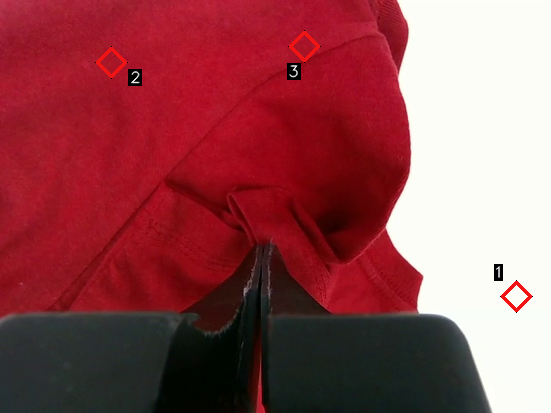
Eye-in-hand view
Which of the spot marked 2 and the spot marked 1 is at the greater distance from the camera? The spot marked 1 is further.
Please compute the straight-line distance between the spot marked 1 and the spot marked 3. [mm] Roughly 235 mm.
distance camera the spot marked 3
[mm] 143 mm.
